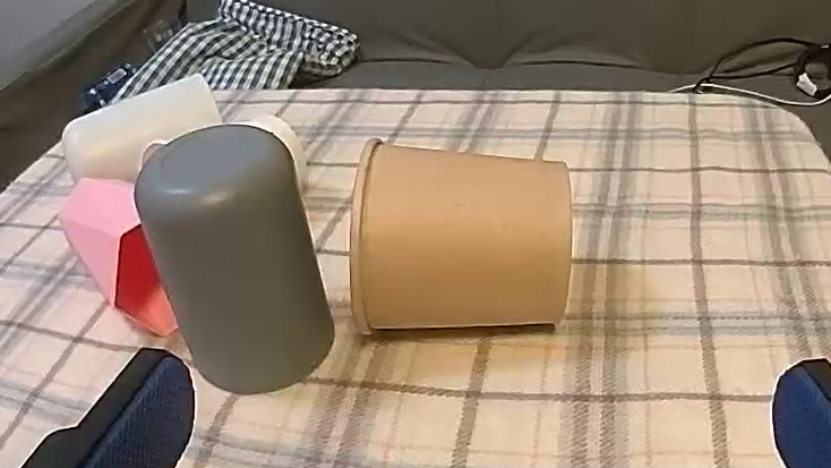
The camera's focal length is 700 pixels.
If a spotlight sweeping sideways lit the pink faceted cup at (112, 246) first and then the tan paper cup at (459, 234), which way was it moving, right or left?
right
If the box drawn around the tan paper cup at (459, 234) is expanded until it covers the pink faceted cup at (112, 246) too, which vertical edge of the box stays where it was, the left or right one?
right
